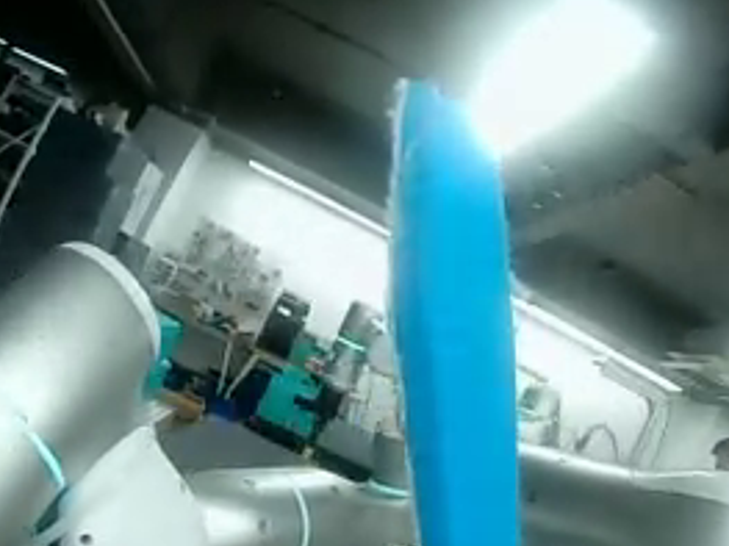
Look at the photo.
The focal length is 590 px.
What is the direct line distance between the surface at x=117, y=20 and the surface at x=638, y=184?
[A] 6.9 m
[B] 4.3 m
B
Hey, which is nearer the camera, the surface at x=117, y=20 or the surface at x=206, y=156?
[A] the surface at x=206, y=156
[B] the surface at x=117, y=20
B
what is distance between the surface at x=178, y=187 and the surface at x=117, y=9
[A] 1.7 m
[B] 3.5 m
A
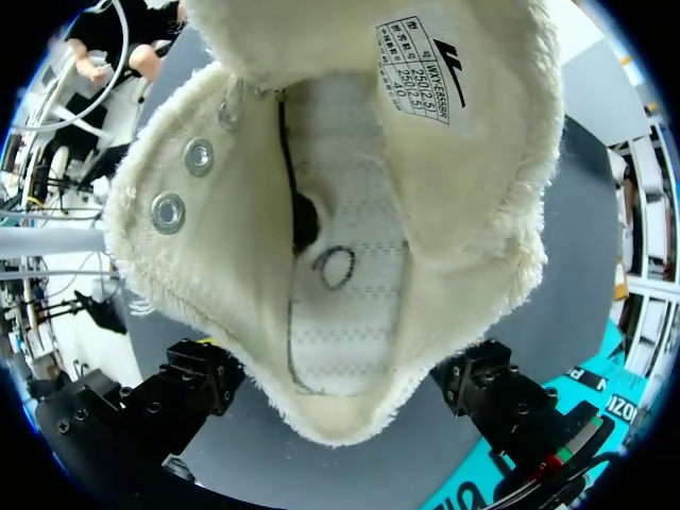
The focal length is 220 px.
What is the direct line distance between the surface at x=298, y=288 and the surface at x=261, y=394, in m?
0.1 m
